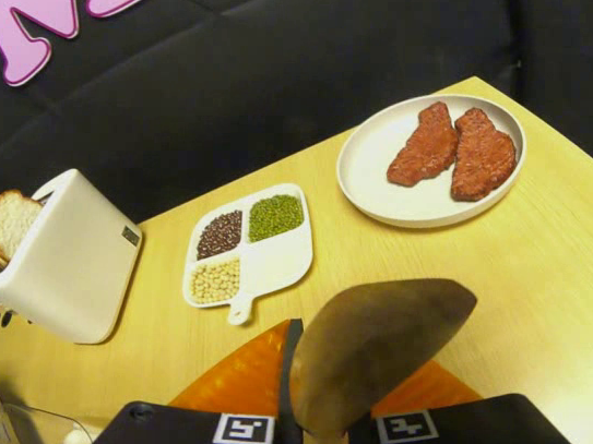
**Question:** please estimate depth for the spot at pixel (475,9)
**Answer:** around 19.3 inches

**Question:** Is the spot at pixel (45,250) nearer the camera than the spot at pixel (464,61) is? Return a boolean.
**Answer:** true

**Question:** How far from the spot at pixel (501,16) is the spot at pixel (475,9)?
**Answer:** around 3.1 inches

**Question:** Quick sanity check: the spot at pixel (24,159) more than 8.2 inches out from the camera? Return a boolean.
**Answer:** true

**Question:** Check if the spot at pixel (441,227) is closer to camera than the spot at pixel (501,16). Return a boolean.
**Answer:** true

